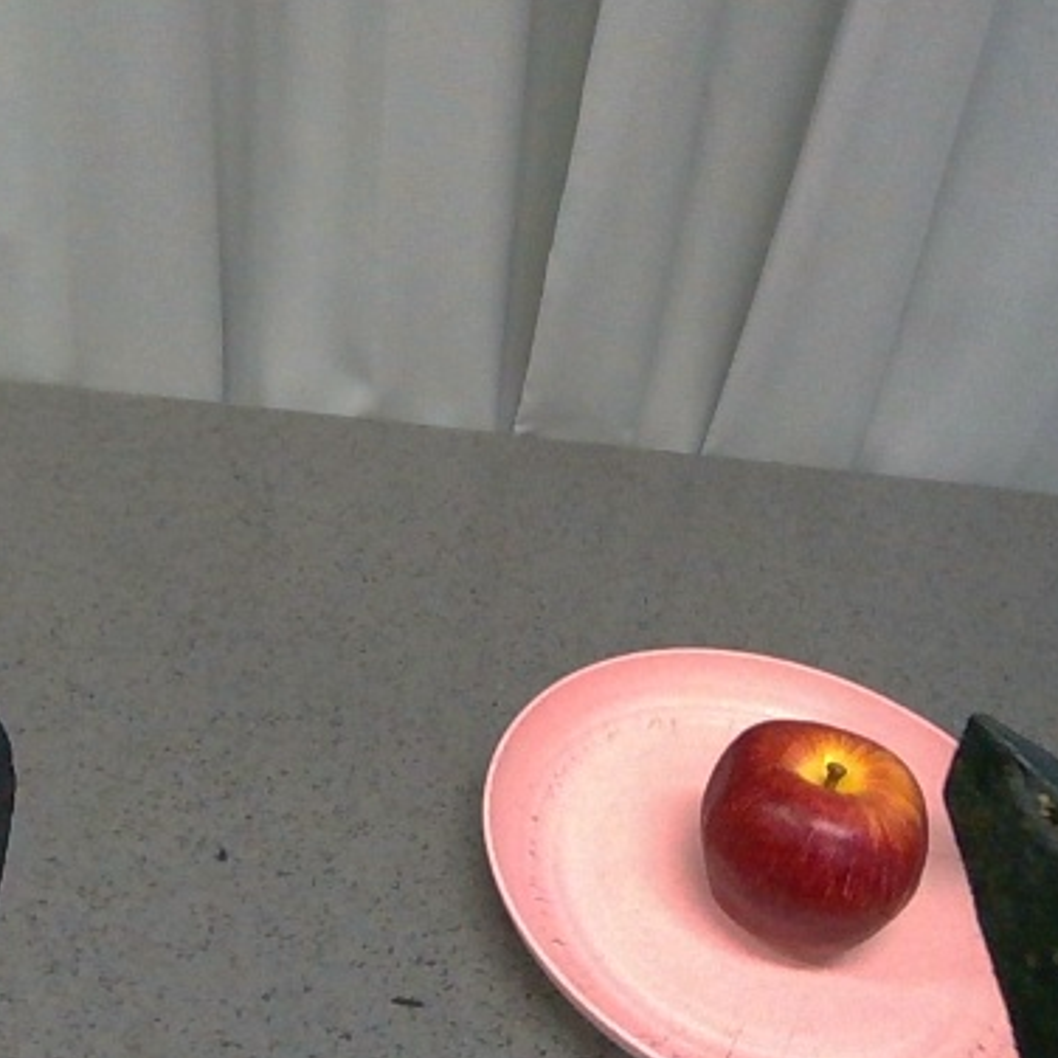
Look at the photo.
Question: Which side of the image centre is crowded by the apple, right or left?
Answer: right

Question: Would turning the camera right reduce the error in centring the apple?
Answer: yes

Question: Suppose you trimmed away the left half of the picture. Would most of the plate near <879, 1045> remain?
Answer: yes

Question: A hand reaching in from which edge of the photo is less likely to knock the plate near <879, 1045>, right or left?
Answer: left

